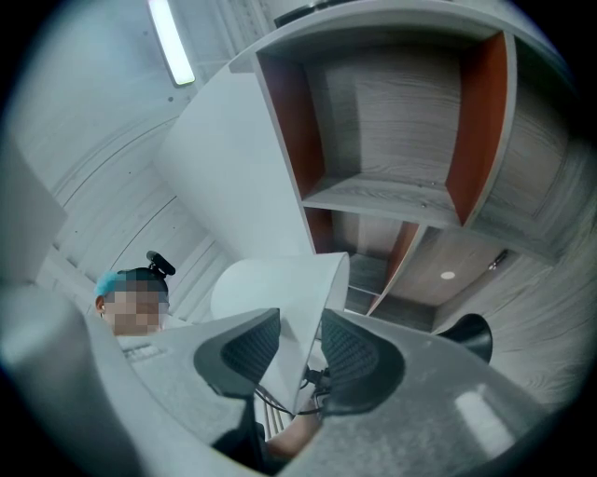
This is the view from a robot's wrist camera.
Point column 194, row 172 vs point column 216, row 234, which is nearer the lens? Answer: Point column 194, row 172.
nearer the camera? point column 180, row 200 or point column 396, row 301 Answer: Point column 396, row 301.
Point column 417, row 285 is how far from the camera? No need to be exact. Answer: 45 centimeters.
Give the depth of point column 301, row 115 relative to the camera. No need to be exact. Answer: 20 centimeters.
